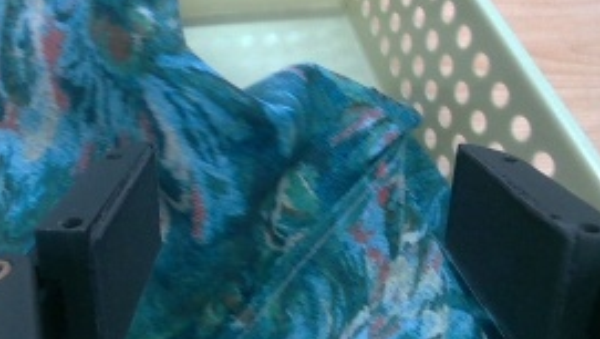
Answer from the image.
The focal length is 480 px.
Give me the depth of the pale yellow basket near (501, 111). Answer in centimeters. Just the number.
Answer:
17.7
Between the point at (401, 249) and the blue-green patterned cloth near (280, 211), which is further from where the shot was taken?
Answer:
point at (401, 249)
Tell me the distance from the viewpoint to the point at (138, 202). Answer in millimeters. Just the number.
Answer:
85
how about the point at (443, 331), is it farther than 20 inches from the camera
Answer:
No.
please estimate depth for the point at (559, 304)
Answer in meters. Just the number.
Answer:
0.074
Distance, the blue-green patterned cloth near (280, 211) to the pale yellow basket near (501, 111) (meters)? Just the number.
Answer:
0.087
